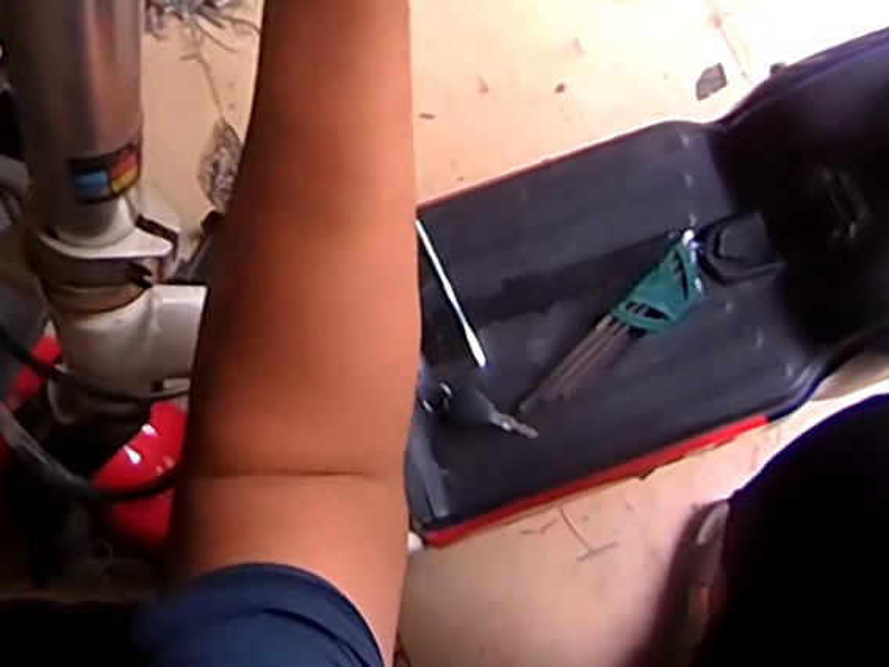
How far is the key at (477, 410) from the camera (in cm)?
67.1
